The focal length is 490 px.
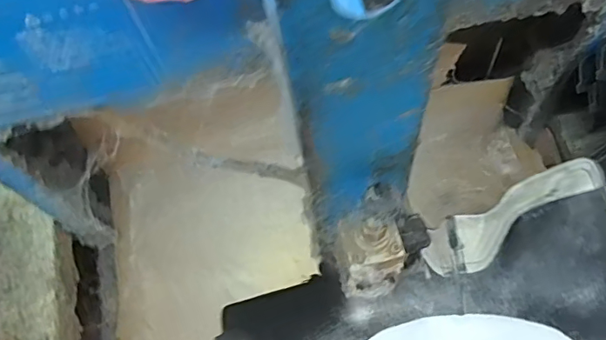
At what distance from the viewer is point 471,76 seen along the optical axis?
654 mm

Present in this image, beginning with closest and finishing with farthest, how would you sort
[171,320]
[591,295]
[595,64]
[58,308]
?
[591,295] → [595,64] → [58,308] → [171,320]

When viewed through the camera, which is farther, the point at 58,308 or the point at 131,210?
the point at 131,210

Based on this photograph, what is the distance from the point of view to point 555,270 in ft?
1.341

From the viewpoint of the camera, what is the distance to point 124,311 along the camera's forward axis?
0.680m

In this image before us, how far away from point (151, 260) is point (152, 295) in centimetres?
4.9

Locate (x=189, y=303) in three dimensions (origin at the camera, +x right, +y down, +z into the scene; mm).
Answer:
(-153, 184, 672)

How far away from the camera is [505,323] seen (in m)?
0.417

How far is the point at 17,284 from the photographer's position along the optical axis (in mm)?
615

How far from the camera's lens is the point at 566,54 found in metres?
0.565

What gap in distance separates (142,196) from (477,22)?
508 millimetres

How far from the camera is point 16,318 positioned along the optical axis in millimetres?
591

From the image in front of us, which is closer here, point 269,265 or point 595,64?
point 595,64

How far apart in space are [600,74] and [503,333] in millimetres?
320

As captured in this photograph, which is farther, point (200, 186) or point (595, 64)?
point (200, 186)

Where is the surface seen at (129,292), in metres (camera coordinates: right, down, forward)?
(-0.239, 0.172, 0.690)

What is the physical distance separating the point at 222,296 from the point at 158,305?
0.089 meters

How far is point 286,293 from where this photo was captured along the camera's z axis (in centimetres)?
47.2

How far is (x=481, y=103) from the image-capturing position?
69.9 centimetres

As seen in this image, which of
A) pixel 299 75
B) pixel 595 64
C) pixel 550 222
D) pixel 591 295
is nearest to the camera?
pixel 299 75

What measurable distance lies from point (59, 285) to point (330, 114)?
1.729 ft

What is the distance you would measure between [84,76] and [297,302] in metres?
0.273

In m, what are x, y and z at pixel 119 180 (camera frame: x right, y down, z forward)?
(-0.262, 0.017, 0.731)
